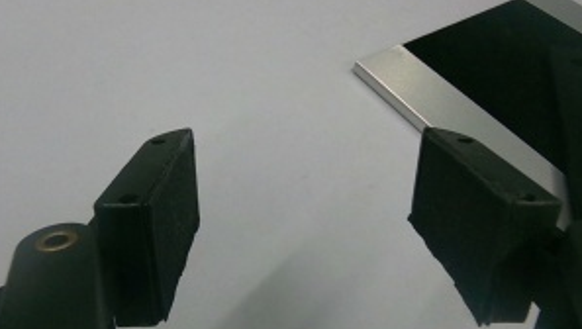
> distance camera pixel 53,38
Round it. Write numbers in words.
twenty centimetres
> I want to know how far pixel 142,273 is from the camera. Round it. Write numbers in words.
seven centimetres
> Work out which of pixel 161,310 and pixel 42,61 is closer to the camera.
pixel 161,310
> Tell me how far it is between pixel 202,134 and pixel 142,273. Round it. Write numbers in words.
ten centimetres
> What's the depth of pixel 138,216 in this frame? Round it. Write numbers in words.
seven centimetres
